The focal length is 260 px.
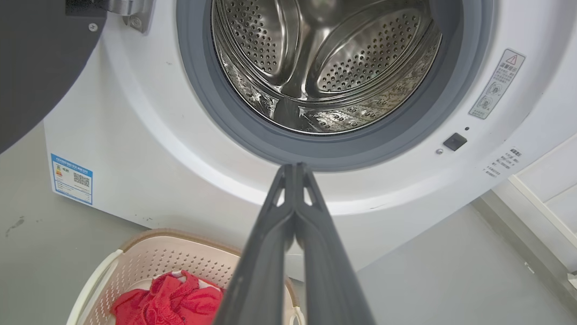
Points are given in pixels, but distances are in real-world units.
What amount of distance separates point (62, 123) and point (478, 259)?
1.42 metres

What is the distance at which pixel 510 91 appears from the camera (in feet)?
0.96

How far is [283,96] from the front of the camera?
738 millimetres

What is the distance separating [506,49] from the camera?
0.26m

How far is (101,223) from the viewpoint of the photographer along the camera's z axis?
519 mm

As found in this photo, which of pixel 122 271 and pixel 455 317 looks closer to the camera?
pixel 122 271

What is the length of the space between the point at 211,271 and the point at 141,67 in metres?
0.36

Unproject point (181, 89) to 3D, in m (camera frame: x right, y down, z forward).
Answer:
(-0.139, -0.094, 0.344)

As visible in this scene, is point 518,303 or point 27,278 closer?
point 27,278

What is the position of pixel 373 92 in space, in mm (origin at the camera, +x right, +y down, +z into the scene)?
(230, -190, 701)

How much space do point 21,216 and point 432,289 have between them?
1085mm

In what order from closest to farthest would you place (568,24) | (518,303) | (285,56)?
(568,24) → (285,56) → (518,303)

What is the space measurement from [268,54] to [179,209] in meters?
0.45

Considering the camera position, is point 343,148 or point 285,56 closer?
point 343,148

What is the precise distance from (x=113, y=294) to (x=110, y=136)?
0.24 m

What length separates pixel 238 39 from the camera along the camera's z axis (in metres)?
0.68

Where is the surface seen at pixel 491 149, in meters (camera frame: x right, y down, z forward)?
(0.265, -0.016, 0.328)

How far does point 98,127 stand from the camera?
37.5 centimetres

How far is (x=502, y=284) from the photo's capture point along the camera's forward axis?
1042 mm

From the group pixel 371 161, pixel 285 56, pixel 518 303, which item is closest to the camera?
pixel 371 161

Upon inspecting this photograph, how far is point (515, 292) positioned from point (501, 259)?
14.2 centimetres

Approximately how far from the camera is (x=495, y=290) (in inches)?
39.26

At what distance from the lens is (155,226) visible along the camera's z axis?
0.52m
